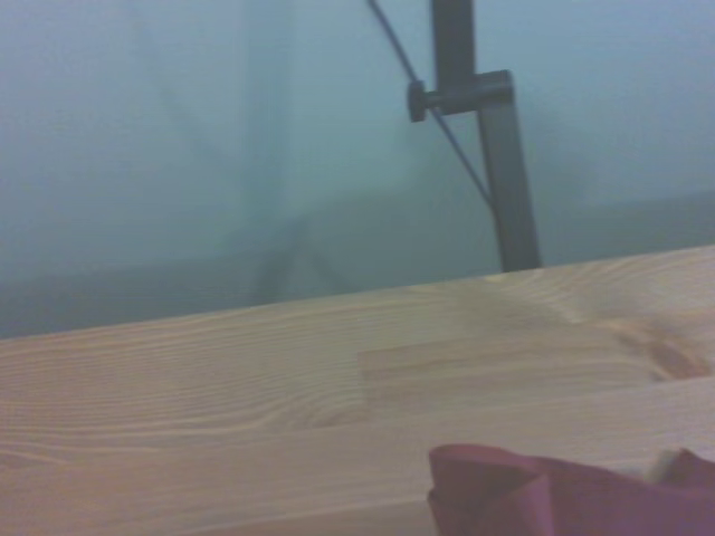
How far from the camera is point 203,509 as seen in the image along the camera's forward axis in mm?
365

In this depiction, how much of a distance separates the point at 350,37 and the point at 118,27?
20.2cm

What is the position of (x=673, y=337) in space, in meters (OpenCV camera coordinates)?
(0.187, 0.039, 0.407)

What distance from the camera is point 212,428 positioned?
1.282 feet

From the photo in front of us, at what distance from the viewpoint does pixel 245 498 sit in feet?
1.21

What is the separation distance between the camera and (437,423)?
1.262 ft

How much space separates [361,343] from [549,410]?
0.11 meters

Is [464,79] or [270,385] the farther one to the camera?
[464,79]

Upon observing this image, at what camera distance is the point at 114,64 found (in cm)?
63.1

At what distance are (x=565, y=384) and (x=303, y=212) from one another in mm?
457

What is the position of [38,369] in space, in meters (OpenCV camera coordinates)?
(-0.191, 0.059, 0.419)

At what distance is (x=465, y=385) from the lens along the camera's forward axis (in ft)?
1.30

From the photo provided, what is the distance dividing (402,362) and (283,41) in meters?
0.35

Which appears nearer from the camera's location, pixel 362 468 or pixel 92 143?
pixel 362 468

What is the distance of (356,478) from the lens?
37.0cm

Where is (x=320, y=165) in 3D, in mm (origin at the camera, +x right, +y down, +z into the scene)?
(-38, -114, 740)

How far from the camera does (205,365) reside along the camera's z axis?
0.41m

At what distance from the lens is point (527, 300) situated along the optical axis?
42.7 centimetres

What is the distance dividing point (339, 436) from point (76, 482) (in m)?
0.14

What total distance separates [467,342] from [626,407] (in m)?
0.09

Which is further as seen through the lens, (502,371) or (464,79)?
(464,79)
